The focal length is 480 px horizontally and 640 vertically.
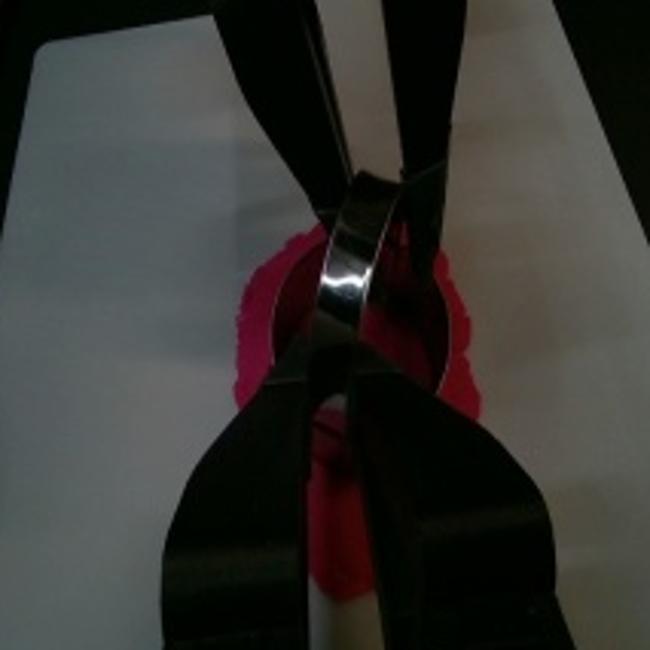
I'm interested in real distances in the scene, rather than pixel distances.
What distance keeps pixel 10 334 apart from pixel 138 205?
54mm

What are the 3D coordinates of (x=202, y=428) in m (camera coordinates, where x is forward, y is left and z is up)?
(0.150, 0.039, -0.025)

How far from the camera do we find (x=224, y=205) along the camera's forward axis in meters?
0.174

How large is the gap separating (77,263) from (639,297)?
0.640 feet

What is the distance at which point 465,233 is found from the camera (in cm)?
16.7

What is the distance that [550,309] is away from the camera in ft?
0.522

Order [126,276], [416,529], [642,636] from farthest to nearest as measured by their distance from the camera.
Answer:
[126,276], [642,636], [416,529]

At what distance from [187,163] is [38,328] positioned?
68 mm

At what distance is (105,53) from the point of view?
0.636 feet

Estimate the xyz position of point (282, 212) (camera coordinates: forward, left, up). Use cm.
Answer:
(17.2, 1.5, 3.1)

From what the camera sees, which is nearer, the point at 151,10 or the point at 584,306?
the point at 584,306

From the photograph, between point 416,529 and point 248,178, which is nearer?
point 416,529

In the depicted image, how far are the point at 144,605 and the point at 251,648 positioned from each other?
84mm

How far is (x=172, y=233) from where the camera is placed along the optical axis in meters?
0.171

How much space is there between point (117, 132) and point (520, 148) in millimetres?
153

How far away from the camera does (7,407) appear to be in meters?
0.154

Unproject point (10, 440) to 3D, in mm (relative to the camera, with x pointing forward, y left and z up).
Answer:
(151, 100, -28)

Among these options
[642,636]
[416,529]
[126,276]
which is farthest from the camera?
[126,276]

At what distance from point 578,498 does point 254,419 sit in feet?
0.337

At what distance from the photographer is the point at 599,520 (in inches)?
5.52

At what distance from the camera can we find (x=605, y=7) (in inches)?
7.82

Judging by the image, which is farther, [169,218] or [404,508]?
[169,218]

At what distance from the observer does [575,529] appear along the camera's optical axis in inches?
5.50
